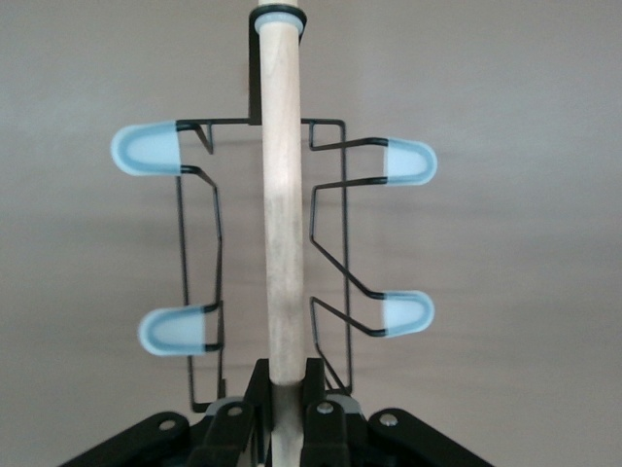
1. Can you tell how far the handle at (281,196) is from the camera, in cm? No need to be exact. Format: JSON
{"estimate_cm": 13}
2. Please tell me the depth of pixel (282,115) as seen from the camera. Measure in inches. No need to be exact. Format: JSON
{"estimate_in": 5}
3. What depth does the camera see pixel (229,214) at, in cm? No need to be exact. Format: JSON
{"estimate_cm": 39}
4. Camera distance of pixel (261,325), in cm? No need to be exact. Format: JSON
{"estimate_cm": 40}
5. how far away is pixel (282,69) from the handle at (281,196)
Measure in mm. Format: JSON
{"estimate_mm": 43}
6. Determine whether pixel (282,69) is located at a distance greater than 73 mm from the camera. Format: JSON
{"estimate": true}
